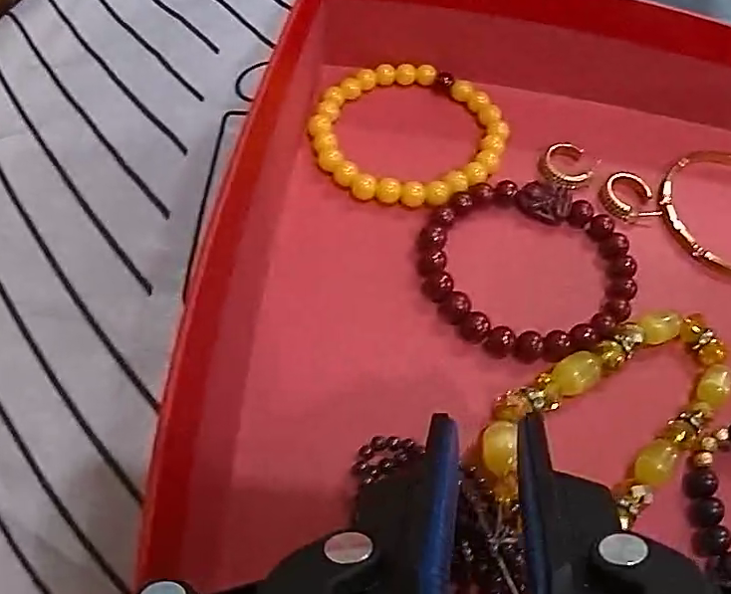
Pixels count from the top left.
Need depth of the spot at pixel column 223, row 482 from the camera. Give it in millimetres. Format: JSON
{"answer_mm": 133}
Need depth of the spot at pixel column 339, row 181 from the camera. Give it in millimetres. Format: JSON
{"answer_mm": 180}
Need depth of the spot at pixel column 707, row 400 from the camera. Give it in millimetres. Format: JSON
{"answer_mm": 146}
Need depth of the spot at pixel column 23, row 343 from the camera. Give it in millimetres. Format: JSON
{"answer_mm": 155}
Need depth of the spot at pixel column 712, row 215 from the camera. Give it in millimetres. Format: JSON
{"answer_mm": 184}
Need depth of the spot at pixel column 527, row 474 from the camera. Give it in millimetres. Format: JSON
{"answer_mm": 95}
